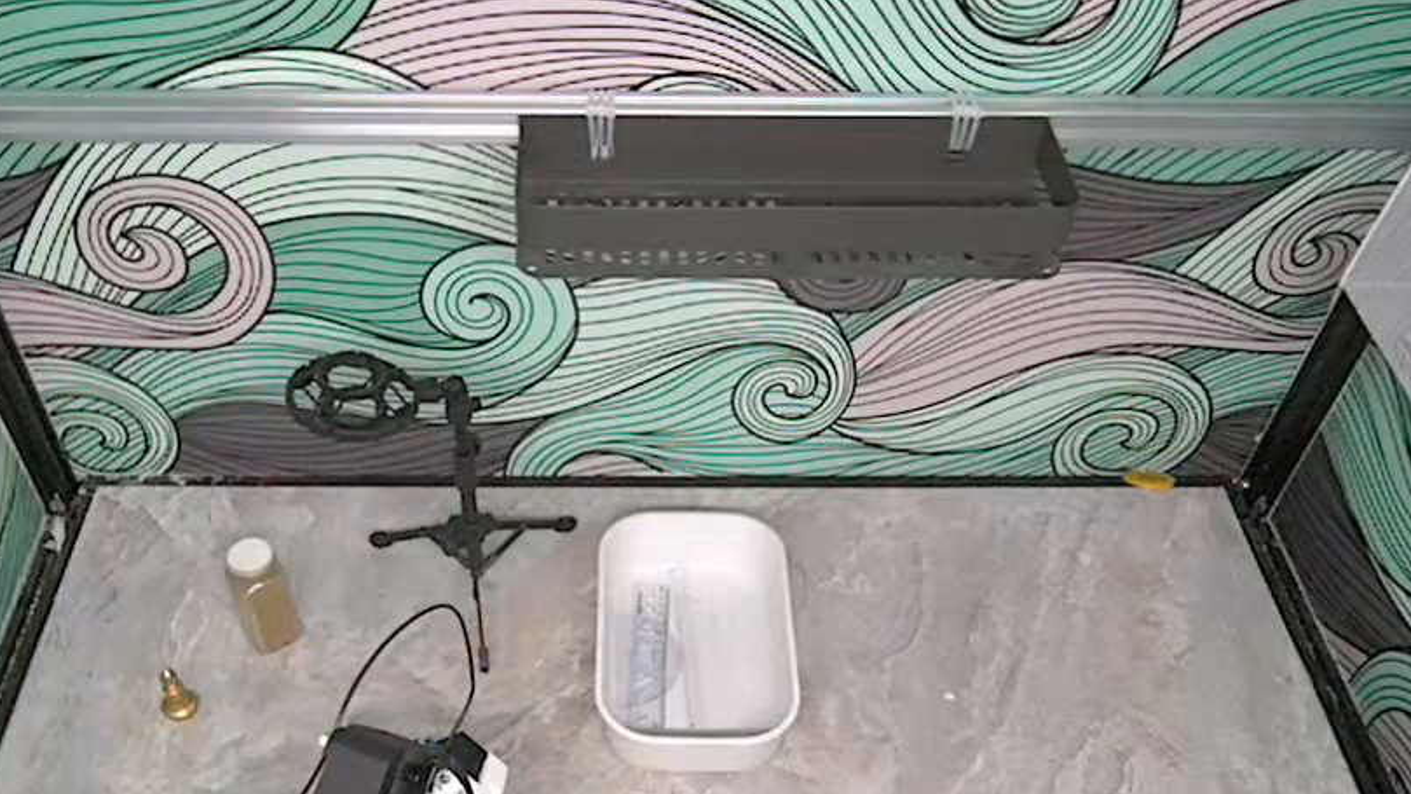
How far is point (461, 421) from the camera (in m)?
1.015
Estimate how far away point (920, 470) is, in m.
1.272
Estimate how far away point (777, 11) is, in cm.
92.7
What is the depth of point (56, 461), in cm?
123.0
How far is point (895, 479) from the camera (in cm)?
127.1
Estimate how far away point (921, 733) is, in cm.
105.6
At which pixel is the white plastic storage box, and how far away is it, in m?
(700, 611), 1.136 m
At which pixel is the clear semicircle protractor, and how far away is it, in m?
(653, 648), 1.107 m
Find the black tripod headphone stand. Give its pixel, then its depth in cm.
(354, 395), 95.5 cm
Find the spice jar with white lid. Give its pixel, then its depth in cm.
(271, 622), 108.7 cm
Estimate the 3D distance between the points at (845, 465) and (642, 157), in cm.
41.0
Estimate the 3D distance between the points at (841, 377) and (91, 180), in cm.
67.7
